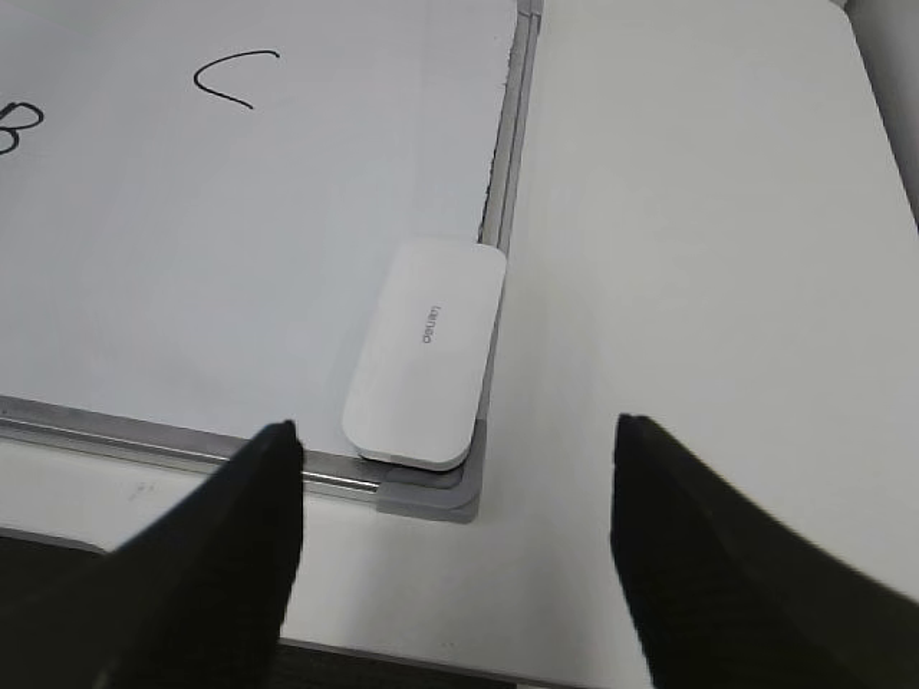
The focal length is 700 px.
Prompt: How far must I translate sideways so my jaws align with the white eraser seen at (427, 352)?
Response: To line the gripper up with the white eraser seen at (427, 352), it needs to move 1.0 cm to the left.

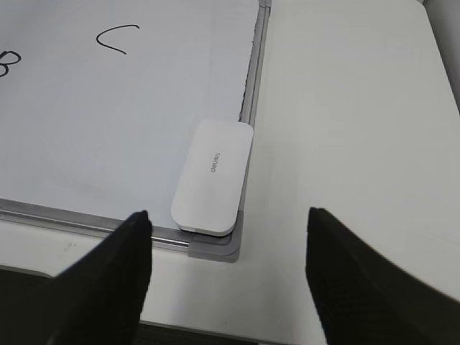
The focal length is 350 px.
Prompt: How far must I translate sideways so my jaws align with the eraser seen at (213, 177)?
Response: To line the gripper up with the eraser seen at (213, 177), it needs to move 1.1 cm to the left.

